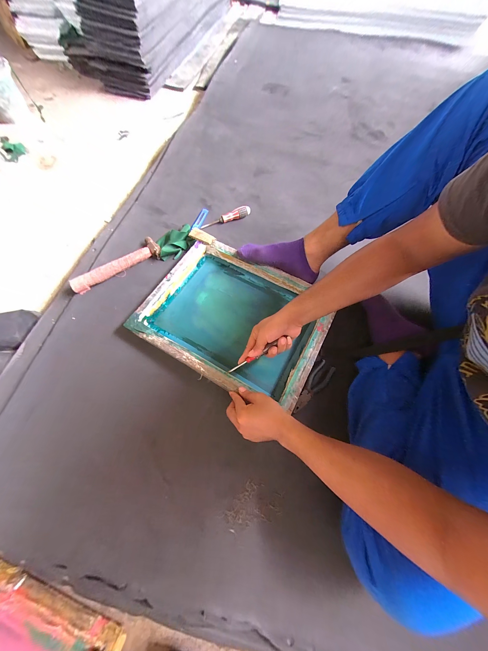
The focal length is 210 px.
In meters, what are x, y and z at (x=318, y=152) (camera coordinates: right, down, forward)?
(0.315, -0.729, 0.867)

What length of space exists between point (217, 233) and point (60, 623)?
0.923 m

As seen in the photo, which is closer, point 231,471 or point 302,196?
point 231,471

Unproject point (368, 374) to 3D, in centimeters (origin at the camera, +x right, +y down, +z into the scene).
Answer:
(29.2, 11.6, 48.2)

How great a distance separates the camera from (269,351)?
46.4 centimetres

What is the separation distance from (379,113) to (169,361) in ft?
4.573

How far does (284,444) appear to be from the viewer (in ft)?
1.249

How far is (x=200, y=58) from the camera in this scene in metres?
1.288

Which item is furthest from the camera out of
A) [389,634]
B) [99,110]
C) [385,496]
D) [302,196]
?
[99,110]

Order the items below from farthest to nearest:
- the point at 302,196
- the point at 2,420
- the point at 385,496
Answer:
the point at 302,196 > the point at 2,420 > the point at 385,496

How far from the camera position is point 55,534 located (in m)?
0.372

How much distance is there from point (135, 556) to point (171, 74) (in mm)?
1937

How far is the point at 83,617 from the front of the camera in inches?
14.46

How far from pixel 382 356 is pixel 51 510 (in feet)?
2.482

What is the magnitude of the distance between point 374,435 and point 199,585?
1.343 feet

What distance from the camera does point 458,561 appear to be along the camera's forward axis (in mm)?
209

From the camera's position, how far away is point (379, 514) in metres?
0.267

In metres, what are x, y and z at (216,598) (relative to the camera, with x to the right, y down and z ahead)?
(-0.047, 0.460, 0.346)

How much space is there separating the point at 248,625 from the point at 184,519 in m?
0.178

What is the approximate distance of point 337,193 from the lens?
29.79 inches

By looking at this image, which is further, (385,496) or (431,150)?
(431,150)

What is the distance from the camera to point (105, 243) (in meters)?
0.656

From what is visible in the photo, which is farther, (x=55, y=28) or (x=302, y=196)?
(x=55, y=28)
